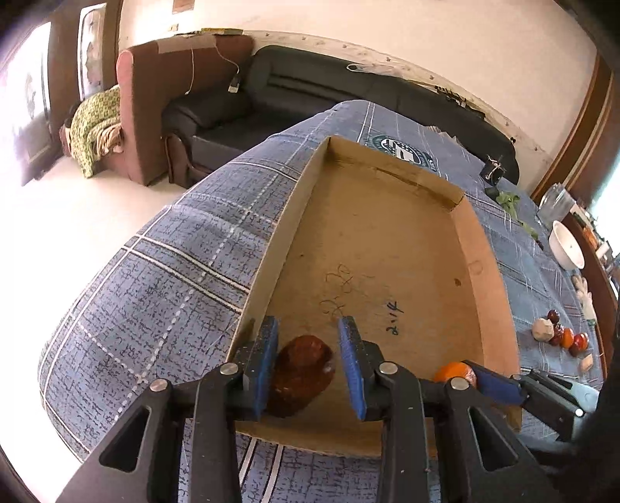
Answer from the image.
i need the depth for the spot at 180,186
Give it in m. 1.310 m
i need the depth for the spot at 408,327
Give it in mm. 162 mm
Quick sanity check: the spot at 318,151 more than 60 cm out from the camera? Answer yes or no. No
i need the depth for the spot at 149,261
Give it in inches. 5.6 in
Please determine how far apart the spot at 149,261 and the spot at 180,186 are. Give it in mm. 1421 mm
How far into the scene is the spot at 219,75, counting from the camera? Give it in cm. 111.4 cm
